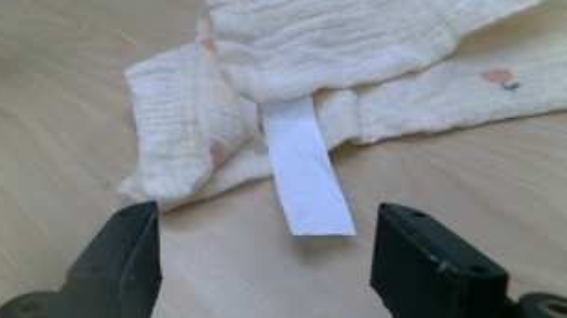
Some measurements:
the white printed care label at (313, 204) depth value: 18 cm.
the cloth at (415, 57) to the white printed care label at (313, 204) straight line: 13 cm.
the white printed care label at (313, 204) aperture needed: 3 cm.
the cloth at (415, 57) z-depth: 24 cm.
